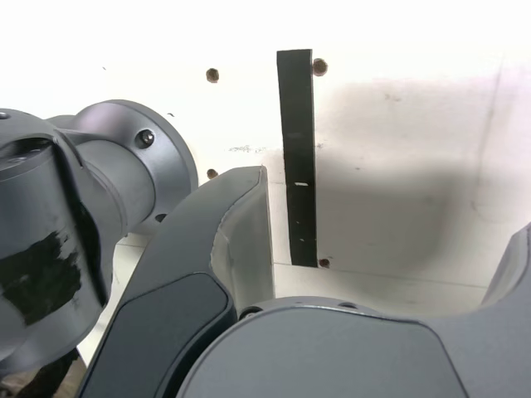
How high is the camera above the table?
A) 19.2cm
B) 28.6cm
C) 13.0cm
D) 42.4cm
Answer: A)
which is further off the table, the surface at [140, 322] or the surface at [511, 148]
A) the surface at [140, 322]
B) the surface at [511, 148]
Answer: A)
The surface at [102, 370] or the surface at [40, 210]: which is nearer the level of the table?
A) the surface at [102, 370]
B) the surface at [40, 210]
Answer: B)
